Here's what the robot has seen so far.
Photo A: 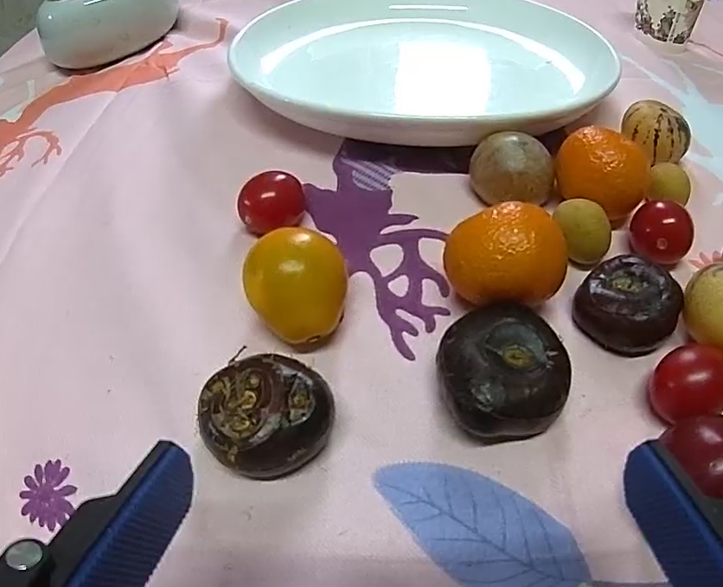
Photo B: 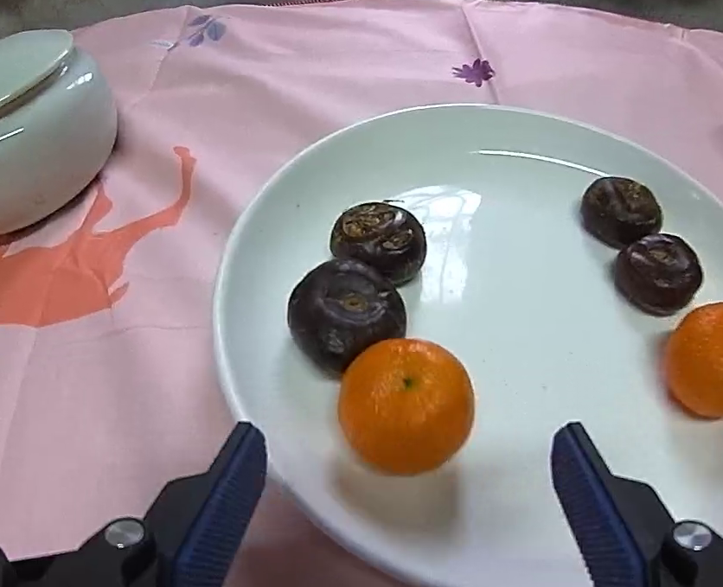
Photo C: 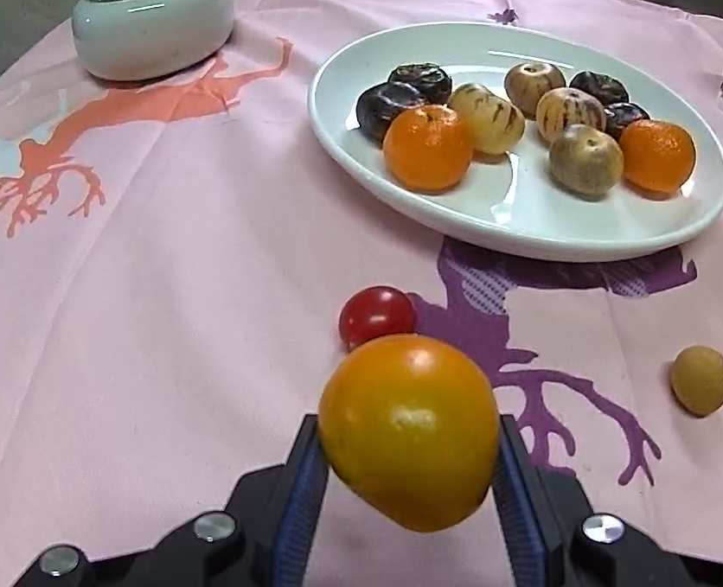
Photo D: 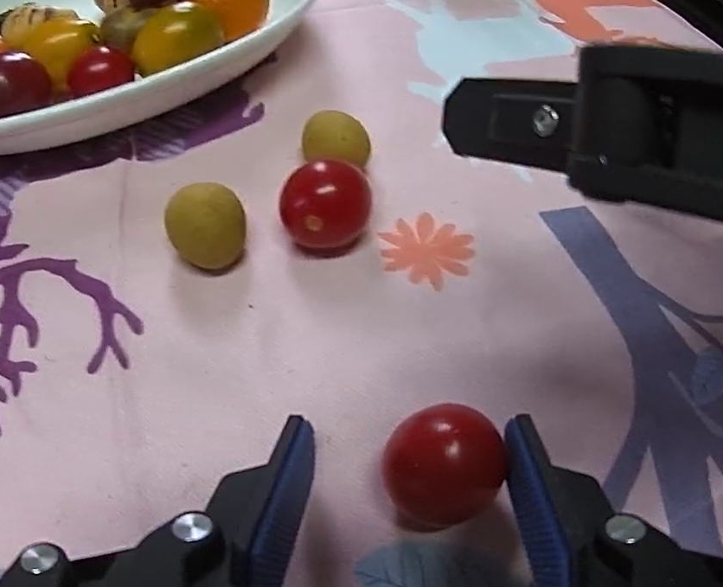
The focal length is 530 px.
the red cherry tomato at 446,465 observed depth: 0.109 m
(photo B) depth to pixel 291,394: 0.192 m
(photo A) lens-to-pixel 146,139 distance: 0.299 m
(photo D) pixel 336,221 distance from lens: 0.165 m
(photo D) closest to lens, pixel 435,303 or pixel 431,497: pixel 431,497
